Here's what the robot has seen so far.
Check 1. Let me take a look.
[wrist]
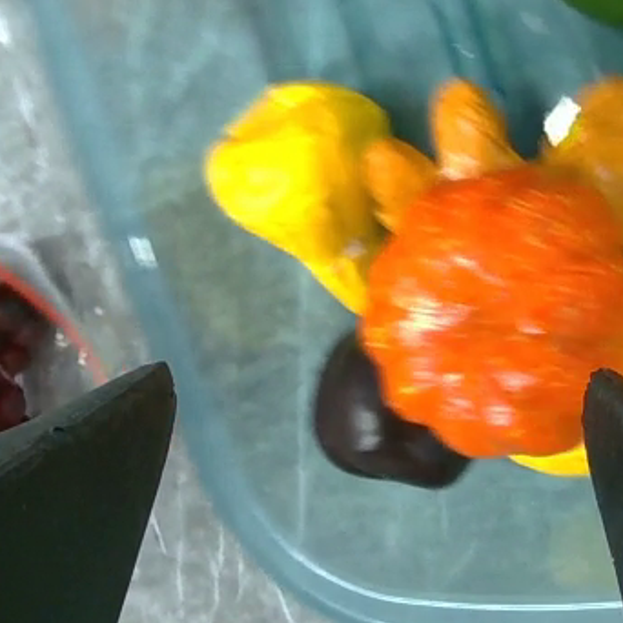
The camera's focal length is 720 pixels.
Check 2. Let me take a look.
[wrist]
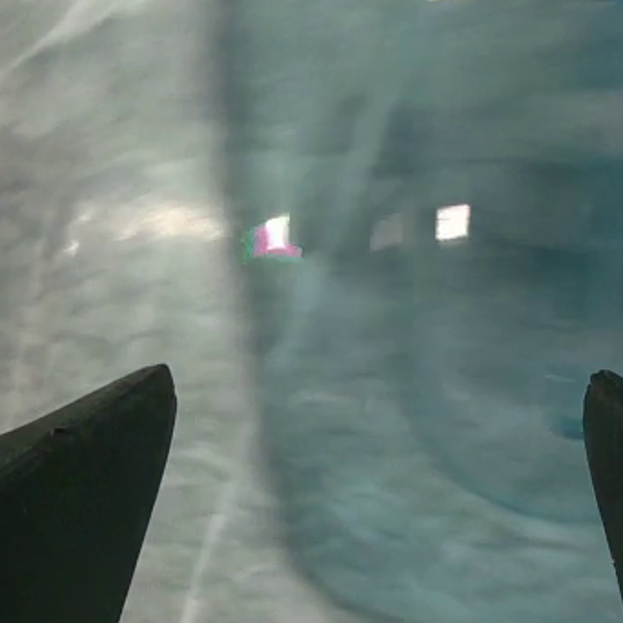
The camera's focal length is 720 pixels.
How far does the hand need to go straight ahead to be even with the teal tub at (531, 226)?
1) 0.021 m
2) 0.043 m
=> 2) 0.043 m
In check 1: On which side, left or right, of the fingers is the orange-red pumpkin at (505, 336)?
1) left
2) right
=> 2) right
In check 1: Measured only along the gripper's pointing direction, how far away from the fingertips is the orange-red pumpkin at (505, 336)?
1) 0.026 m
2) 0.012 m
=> 1) 0.026 m
